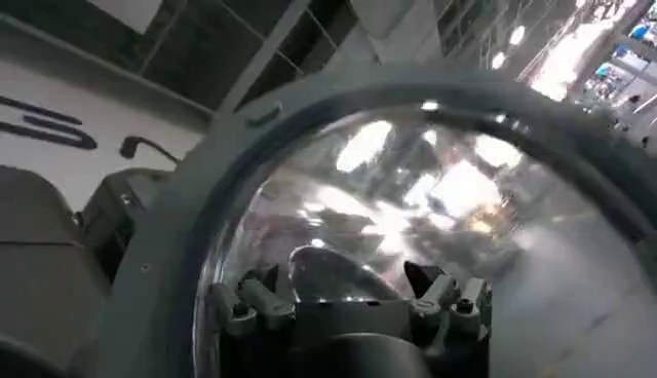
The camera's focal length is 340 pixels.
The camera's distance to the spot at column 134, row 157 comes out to 2.3 m.
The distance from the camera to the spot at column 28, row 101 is 1.9 m.
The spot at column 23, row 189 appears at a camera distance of 0.4 m.
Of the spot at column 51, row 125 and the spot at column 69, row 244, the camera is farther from the spot at column 51, row 125.
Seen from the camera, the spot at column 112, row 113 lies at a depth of 2.5 m.
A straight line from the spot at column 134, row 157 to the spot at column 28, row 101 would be 0.6 m long.
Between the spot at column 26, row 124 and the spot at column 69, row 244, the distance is 1.9 m.
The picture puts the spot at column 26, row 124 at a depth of 1.8 m.
